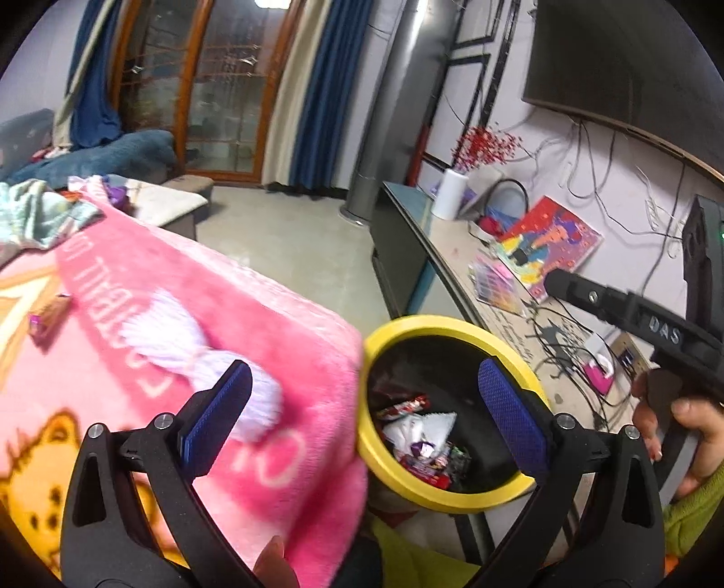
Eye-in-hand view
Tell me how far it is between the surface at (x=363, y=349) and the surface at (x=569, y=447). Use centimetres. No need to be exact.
approx. 22 cm
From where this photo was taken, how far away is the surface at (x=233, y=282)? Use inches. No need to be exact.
approx. 11 in
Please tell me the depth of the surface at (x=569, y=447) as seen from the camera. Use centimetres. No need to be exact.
approx. 5 cm
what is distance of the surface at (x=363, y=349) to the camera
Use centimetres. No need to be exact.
approx. 27 cm
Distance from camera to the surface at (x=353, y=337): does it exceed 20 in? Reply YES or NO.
NO
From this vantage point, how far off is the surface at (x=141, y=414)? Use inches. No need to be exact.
approx. 5 in
